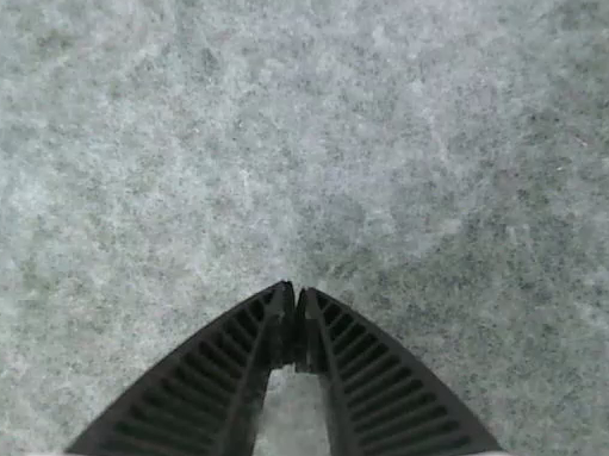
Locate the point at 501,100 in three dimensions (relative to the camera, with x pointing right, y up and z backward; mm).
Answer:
(51, 33, -137)

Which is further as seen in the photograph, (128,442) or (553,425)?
(553,425)

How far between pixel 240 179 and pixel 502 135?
69 millimetres

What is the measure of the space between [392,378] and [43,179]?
0.106 m

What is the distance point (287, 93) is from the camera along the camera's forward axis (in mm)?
142

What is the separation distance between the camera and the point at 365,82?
0.461ft

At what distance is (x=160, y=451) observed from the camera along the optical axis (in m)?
0.078

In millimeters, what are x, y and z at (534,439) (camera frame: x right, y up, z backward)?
(56, -51, -132)

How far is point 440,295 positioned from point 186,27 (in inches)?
3.83

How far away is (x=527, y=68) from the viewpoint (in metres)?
0.137

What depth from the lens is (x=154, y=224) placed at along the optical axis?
5.65 inches

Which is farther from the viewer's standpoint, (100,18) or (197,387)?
(100,18)

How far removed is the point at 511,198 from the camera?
13.6 centimetres

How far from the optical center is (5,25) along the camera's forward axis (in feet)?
0.491

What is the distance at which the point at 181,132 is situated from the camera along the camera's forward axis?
0.144 m

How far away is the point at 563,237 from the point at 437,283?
0.109ft

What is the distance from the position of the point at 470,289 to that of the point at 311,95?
0.065 metres

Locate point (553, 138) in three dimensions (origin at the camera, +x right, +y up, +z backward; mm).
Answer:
(63, 23, -136)

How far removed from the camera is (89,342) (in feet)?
0.470

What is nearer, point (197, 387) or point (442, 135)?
point (197, 387)

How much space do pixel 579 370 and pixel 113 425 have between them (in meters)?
0.108
